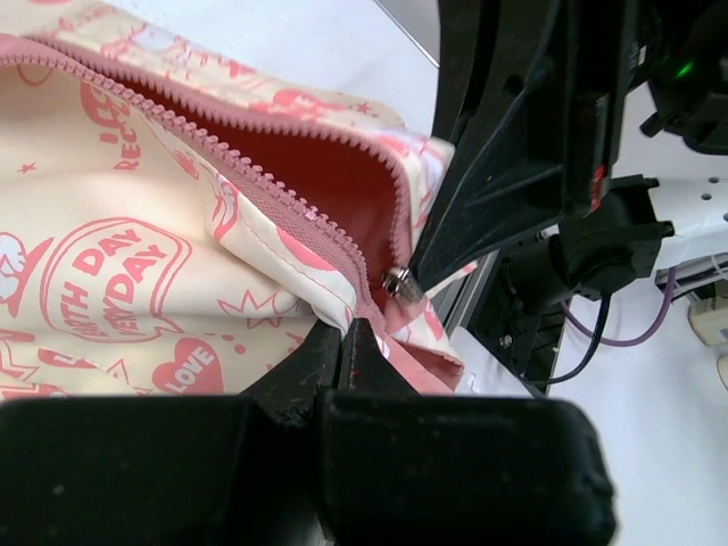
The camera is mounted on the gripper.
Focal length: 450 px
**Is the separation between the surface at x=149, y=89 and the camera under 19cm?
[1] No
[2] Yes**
[2]

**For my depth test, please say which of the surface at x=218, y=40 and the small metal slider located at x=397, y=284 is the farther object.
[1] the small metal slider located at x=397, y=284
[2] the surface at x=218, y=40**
[2]

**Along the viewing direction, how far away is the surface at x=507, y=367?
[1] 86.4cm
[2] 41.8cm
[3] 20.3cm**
[2]

